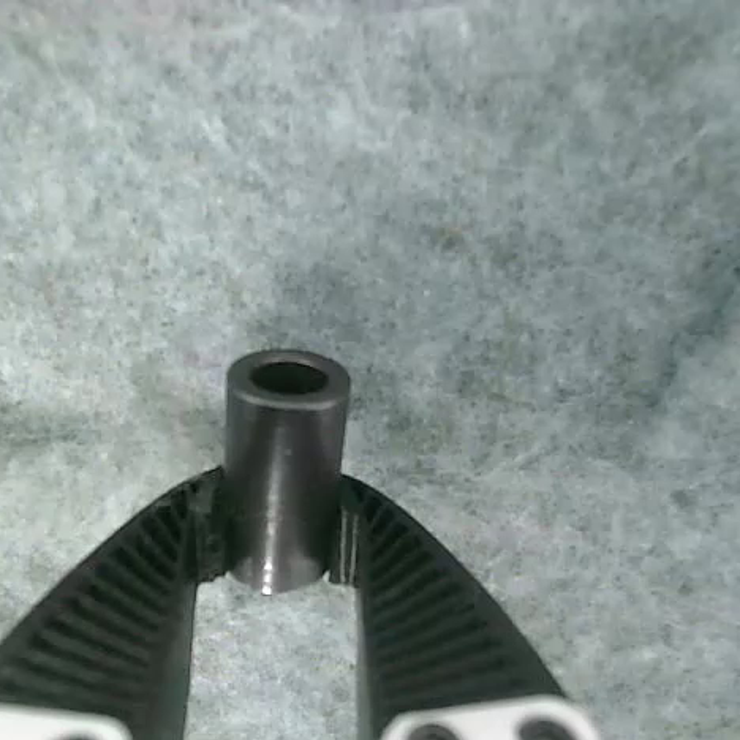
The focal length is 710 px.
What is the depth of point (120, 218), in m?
0.126
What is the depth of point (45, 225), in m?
0.127
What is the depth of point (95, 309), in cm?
13.1
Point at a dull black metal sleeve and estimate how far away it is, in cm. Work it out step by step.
Position in the image: (294, 498)
Edge pixels: (281, 591), (289, 352)
Size in pixels = √((289 − 281)² + (591 − 352)²) = 239 px
True size ≈ 3.9 cm
Depth = focal length × true size / size in pixels = 710 × 3.9 / 239 = 11.6 cm
